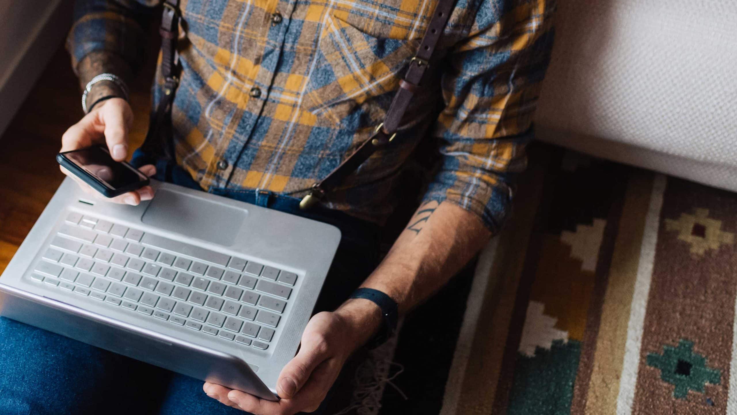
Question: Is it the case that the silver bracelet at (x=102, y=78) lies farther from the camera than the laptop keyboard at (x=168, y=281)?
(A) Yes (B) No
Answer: (A)

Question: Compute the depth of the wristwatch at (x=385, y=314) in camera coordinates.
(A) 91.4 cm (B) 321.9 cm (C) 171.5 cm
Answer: (A)

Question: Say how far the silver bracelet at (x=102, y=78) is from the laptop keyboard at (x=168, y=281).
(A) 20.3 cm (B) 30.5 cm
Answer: (B)

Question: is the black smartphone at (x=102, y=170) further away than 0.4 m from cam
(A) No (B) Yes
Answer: (B)

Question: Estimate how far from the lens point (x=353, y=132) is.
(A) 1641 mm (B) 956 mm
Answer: (B)

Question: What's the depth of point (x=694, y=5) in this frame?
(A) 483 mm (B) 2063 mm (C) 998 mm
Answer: (C)

